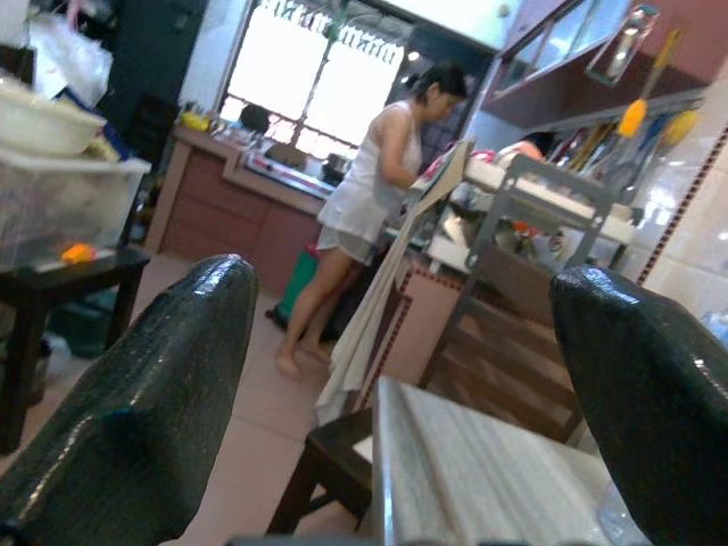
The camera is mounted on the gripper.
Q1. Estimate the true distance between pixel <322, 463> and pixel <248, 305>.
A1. around 0.825 metres

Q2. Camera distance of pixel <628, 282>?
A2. around 0.085 metres

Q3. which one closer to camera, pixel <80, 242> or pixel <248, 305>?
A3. pixel <248, 305>

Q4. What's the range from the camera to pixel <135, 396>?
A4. around 0.057 metres

